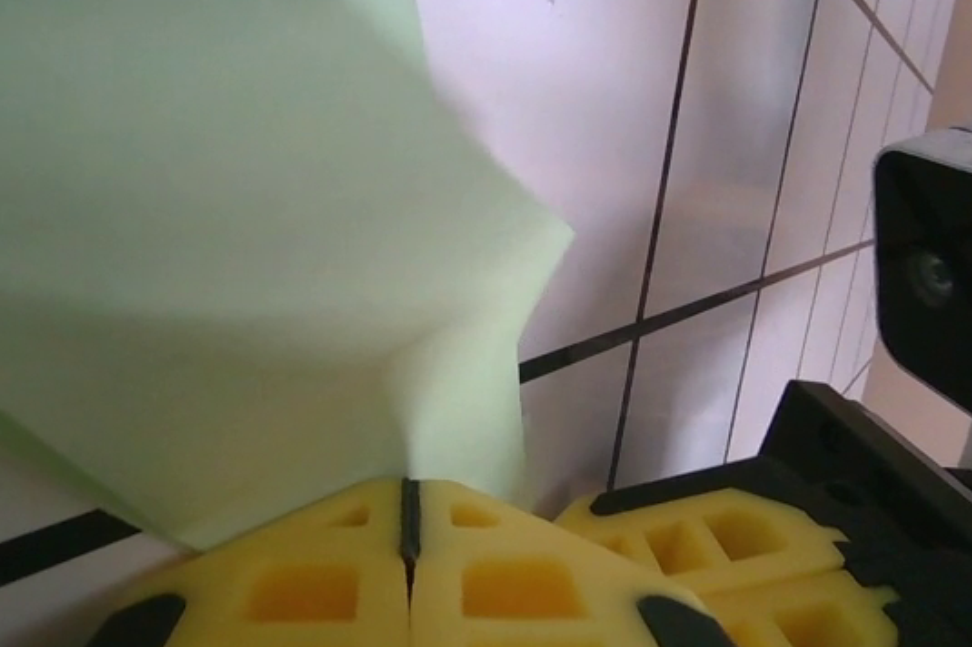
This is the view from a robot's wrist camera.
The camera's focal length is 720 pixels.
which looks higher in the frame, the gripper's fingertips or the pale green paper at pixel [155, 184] The pale green paper at pixel [155, 184].
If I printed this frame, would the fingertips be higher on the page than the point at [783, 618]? Yes.
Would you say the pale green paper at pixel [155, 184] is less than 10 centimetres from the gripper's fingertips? Yes.
